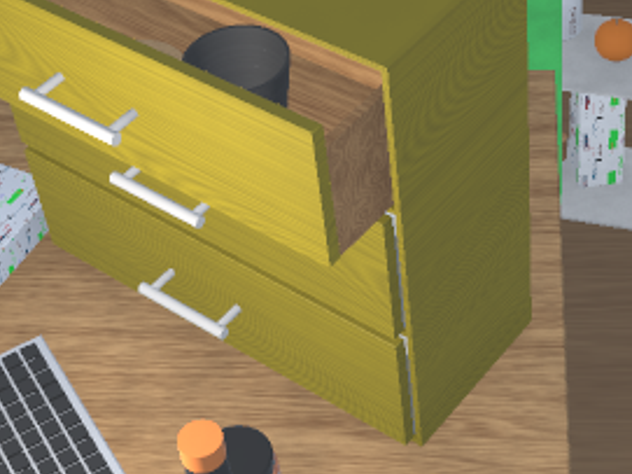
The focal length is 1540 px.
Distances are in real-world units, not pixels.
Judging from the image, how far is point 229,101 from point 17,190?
I get 58 centimetres.
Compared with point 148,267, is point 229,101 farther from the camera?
no
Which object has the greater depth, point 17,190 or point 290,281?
Point 17,190 is farther.
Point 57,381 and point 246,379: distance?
Straight line: 17 centimetres.
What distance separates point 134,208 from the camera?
I'd say 140 centimetres.
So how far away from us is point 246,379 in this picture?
Maybe 143 centimetres.
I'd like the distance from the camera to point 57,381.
I'd estimate 143 centimetres.
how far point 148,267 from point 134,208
The distance is about 8 centimetres.
